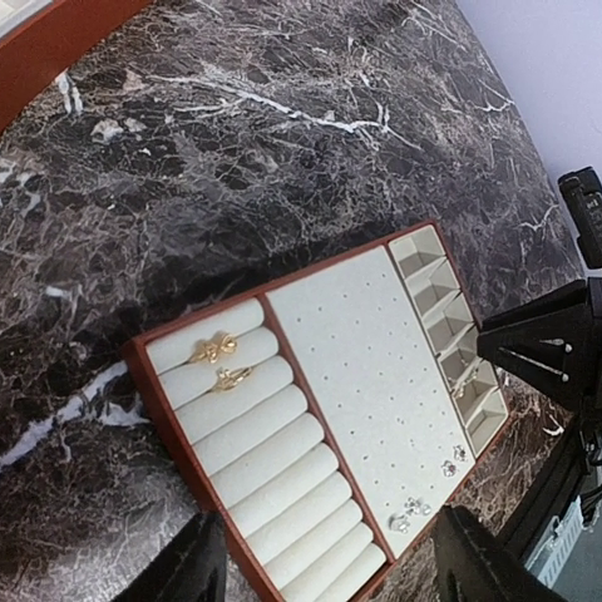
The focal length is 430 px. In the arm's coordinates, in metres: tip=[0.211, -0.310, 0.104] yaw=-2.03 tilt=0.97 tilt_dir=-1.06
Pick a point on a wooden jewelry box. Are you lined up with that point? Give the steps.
Wooden jewelry box: at (325, 404)
Spot straight below the gripper: (203, 497)
Offset right in the picture ~ 0.054 m
Offset up in the picture ~ 0.039 m
Picture right, in the arm's axes = (cos(yaw), sin(yaw)) = (cos(-2.03), sin(-2.03)) = (-0.443, -0.896)
Picture up, in the arm's axes = (-sin(yaw), cos(yaw)) = (0.896, -0.443)
Move = offset right * picture right + offset up * picture up = 0.054 * (-0.443, -0.896) + 0.039 * (0.896, -0.443) = (0.011, -0.066) m
New position = tip + move = (0.211, -0.310) + (0.011, -0.066) = (0.222, -0.376) m
Distance to move = sqrt(0.011**2 + (-0.066)**2) = 0.067 m
Lined up (within 0.02 m)? 0.067 >= 0.02, so no
